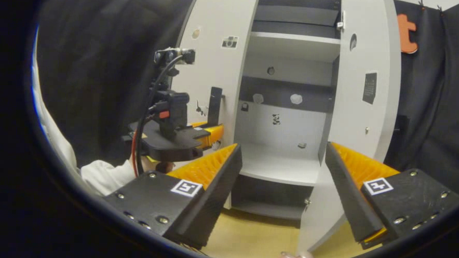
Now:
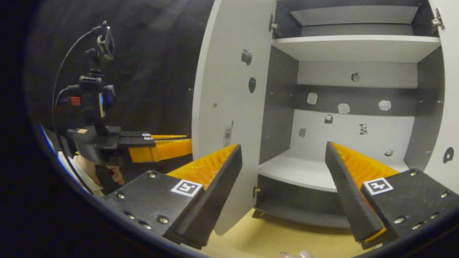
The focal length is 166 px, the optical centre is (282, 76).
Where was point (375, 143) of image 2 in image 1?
[289, 130]
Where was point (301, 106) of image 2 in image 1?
hidden
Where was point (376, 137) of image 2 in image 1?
[290, 125]
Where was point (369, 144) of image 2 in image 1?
[284, 130]
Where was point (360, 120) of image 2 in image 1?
[275, 109]
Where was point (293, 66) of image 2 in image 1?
hidden
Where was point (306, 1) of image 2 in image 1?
out of view
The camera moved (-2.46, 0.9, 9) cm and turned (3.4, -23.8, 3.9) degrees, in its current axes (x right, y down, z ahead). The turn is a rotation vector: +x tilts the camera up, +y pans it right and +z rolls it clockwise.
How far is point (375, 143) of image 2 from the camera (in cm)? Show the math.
Same point in image 1: (289, 130)
Lens distortion: too large to triangulate
Depth: about 50.1 cm
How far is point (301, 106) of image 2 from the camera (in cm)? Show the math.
Same point in image 1: hidden, so can't triangulate
Depth: about 66.8 cm
